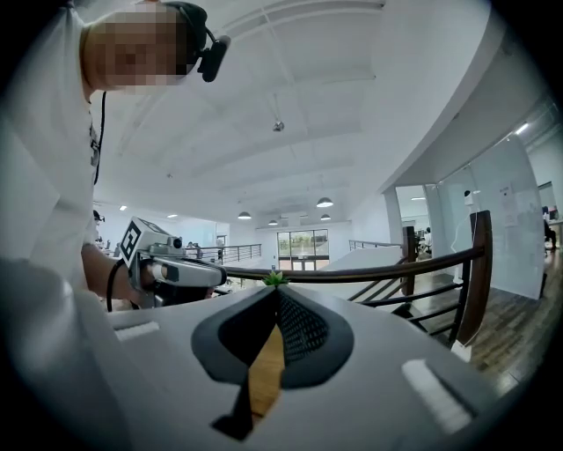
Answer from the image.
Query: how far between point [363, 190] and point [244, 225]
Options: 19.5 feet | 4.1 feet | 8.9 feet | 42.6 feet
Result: 19.5 feet
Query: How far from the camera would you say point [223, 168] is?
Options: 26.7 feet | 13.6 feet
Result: 13.6 feet
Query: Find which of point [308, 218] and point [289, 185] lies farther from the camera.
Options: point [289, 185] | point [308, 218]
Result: point [308, 218]
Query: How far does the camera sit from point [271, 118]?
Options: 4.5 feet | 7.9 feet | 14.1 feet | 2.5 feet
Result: 7.9 feet
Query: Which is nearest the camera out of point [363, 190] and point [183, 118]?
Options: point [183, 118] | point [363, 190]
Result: point [183, 118]
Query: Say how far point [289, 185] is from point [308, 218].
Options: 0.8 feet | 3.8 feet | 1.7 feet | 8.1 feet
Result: 8.1 feet
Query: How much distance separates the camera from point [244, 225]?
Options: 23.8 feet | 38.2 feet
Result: 23.8 feet
